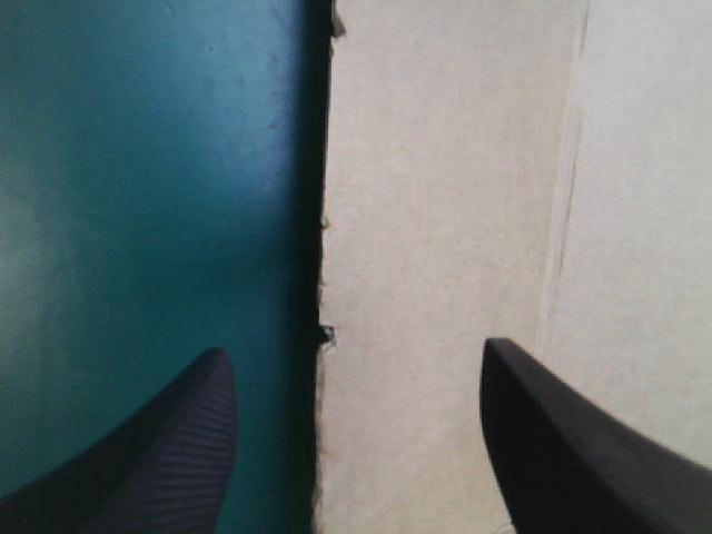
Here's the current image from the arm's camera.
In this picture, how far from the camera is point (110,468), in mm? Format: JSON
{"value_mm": 74}
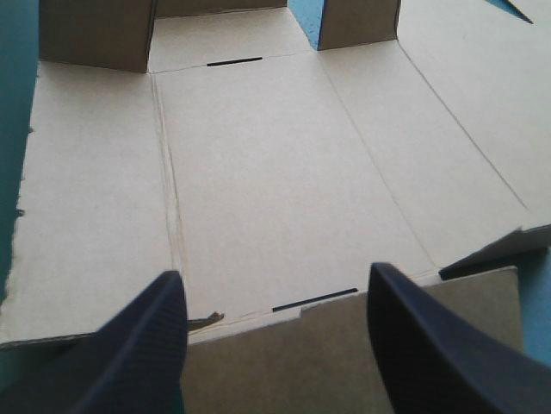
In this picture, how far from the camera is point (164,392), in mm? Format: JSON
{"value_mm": 98}
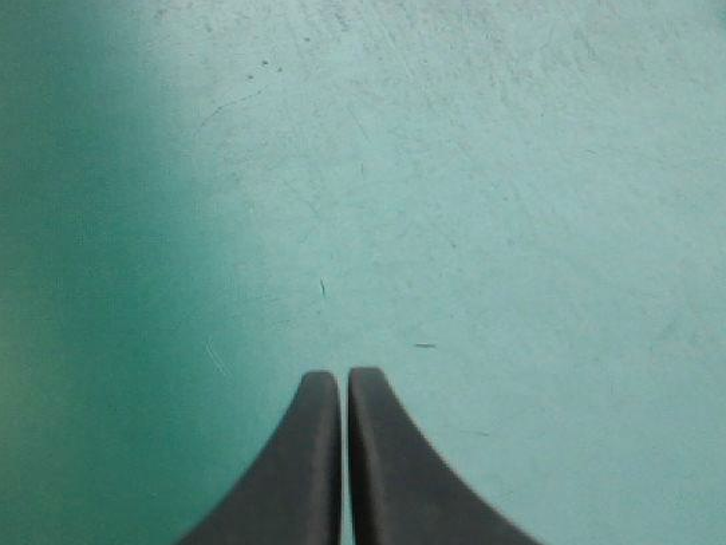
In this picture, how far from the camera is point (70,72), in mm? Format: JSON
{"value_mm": 353}
